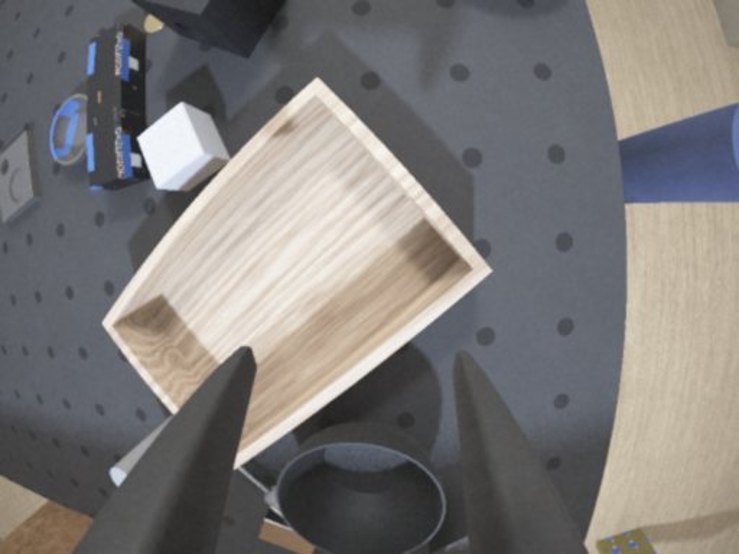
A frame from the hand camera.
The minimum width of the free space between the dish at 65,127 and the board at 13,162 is 5.0 centimetres.
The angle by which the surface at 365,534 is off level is 75 deg.
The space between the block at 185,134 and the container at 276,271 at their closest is 2.3 centimetres.
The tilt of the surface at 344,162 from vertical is 90 deg.
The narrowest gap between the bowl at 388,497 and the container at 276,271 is 1.5 centimetres.
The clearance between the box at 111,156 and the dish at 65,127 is 0.6 centimetres.
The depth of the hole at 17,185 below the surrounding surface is 0.3 centimetres.
